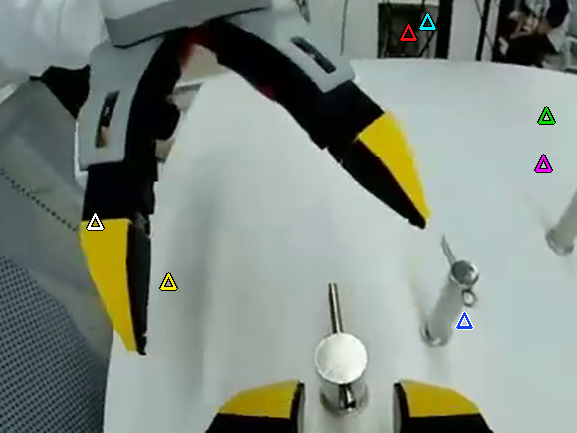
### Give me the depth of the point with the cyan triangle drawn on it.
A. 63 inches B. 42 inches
A

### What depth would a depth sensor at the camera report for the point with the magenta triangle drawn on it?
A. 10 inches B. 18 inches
A

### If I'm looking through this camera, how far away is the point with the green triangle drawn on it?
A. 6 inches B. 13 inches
B

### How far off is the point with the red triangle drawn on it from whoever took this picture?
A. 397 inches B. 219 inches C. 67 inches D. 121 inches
C

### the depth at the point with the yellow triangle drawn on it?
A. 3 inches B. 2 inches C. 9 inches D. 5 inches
C

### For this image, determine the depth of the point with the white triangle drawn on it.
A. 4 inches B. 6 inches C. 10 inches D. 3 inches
A

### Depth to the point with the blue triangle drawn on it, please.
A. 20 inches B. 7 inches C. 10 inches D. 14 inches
B

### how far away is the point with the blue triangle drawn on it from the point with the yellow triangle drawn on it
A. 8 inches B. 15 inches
A

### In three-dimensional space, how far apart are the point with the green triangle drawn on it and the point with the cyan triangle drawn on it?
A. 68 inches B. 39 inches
A

